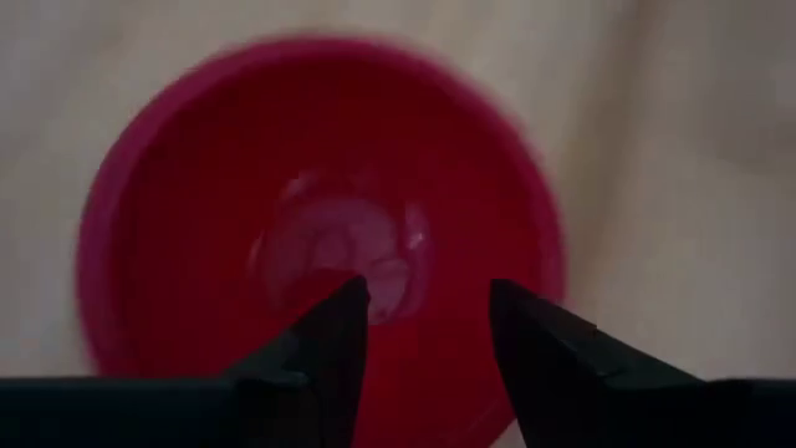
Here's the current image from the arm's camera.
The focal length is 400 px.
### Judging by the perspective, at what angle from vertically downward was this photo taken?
14 deg.

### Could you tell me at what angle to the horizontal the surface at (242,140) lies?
44 deg.

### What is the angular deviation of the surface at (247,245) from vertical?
66 deg.

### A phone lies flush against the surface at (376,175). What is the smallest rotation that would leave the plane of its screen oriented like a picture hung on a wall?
62 deg.

